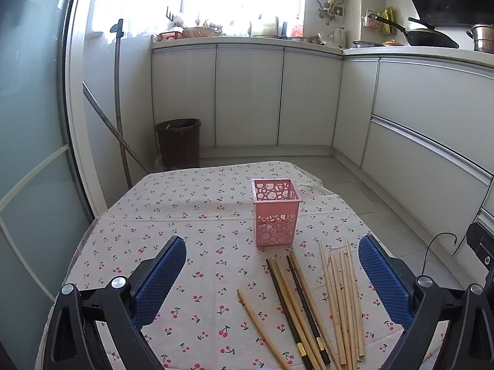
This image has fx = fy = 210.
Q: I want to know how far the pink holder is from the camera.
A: 33.7 centimetres.
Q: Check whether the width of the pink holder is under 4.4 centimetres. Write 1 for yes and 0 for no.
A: 0
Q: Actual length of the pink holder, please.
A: 12.3 centimetres.
